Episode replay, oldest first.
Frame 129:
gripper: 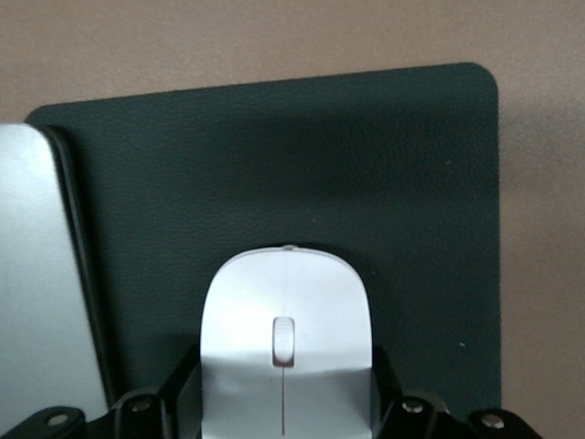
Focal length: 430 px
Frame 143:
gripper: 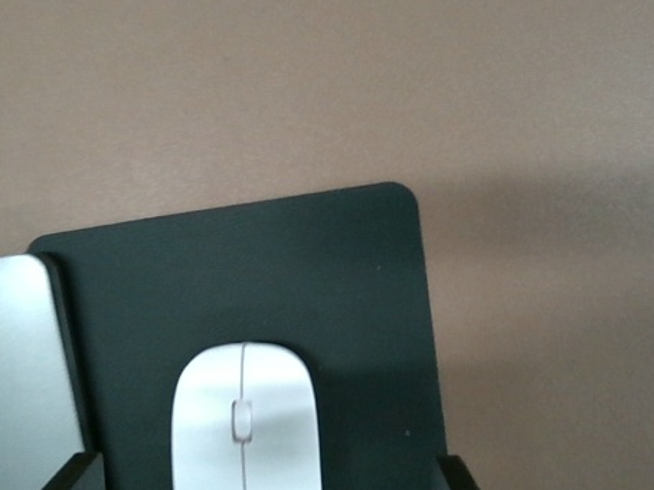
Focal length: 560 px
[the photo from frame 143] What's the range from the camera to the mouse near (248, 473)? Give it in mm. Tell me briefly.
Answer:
The distance from the camera to the mouse near (248, 473) is 210 mm.
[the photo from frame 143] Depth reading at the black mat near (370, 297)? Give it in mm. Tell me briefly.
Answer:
The depth of the black mat near (370, 297) is 222 mm.
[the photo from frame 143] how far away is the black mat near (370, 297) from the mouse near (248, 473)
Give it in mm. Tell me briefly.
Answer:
Between the mouse near (248, 473) and the black mat near (370, 297), the distance is 83 mm.
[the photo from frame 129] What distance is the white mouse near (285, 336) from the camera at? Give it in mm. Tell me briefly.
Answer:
Relative to the camera, the white mouse near (285, 336) sits at a depth of 135 mm.
